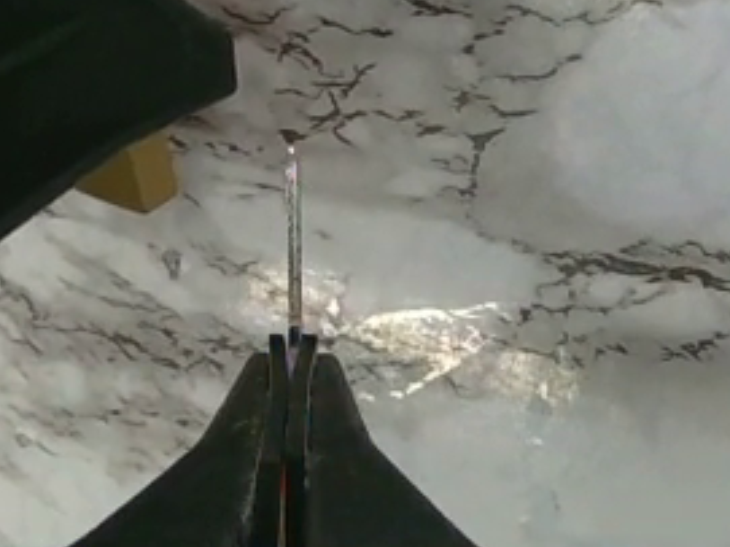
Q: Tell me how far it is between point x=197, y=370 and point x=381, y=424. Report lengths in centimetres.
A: 4.6 centimetres
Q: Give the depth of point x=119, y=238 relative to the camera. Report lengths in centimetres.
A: 24.7 centimetres
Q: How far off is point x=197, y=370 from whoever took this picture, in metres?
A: 0.245 metres
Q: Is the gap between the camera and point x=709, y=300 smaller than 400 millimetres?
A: yep
